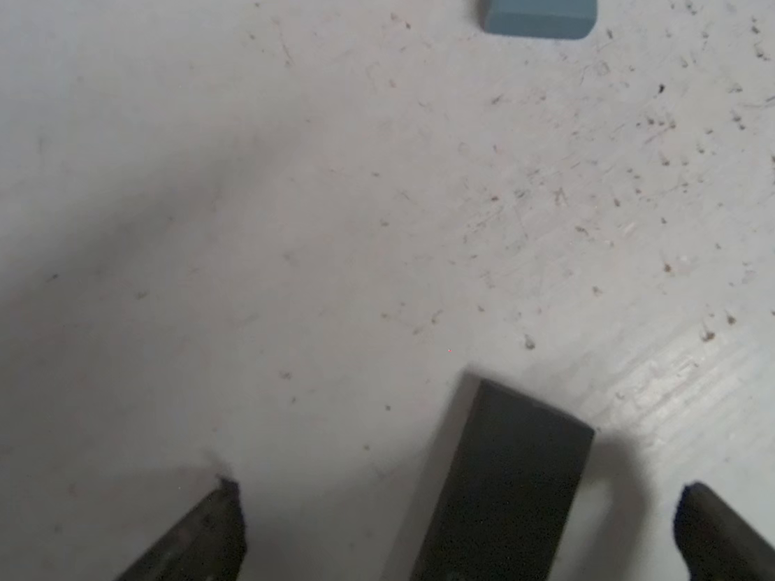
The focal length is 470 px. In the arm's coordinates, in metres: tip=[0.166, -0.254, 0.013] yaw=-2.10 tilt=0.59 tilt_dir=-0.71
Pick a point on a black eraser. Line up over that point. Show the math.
Black eraser: pixel (500, 520)
Spot straight below the gripper: (454, 506)
Offset right in the image ≈ 0.009 m
Offset up in the image ≈ -0.002 m
Image right, in the arm's axes = (cos(yaw), sin(yaw)) = (cos(-2.10), sin(-2.10)) = (-0.505, -0.863)
Image up, in the arm's axes = (-sin(yaw), cos(yaw)) = (0.863, -0.505)
Move = offset right × image right + offset up × image up = 0.009 × (-0.505, -0.863) + (-0.002) × (0.863, -0.505) = (-0.006, -0.007) m
Goal = tip + move = (0.166, -0.254) + (-0.006, -0.007) = (0.160, -0.261) m
Length of the move = √((-0.006)² + (-0.007)²) = 0.009 m
Already lined up (within 0.02 m)? 0.009 < 0.02, so yes
